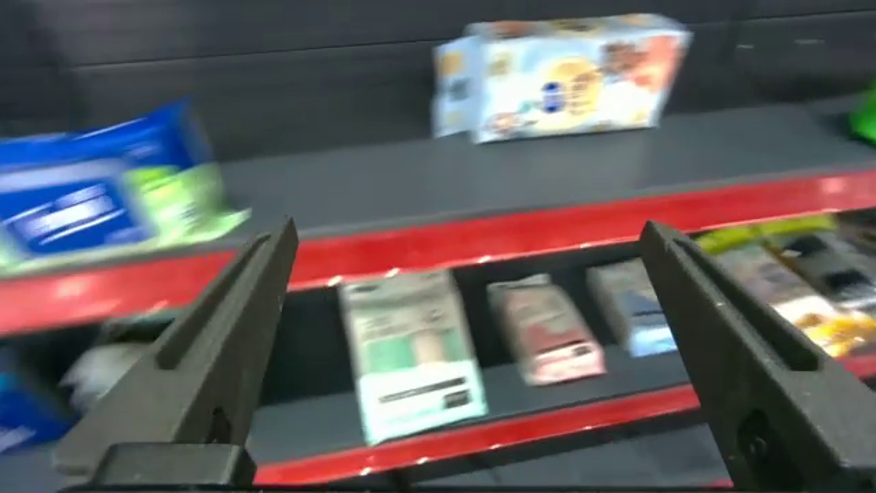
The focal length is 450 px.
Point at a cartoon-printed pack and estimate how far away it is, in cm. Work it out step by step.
Location: (570, 76)
Opposite edges: (437, 84), (675, 71)
Size in the image = sqrt((675 - 437)**2 + (84 - 71)**2) = 238 px
True size ~ 23.8 cm
Distance from the camera = focal length * true size / size in the image = 450 * 23.8 / 238 = 45.0 cm
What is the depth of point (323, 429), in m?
0.661
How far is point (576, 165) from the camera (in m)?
0.428
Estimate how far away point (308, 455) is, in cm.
63.5
